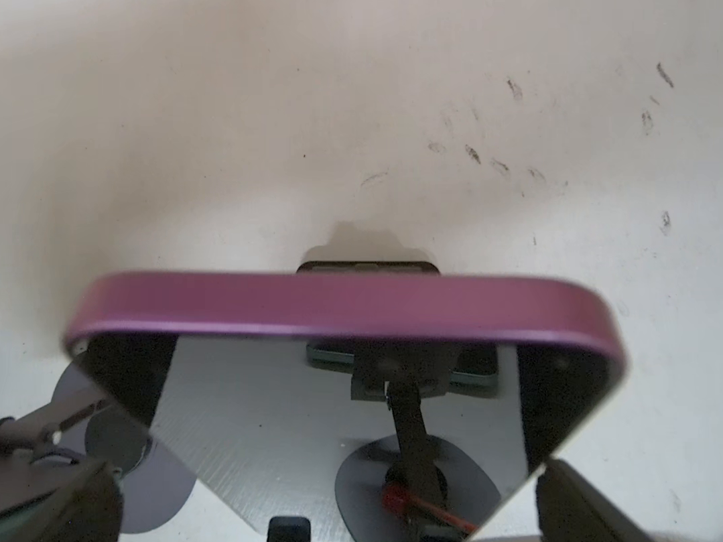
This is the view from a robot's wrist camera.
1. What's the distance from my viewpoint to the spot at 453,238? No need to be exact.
223mm
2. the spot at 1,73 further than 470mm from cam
No
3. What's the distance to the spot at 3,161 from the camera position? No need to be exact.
231mm
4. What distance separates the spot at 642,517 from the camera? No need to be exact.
216mm
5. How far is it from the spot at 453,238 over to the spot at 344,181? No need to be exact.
60mm
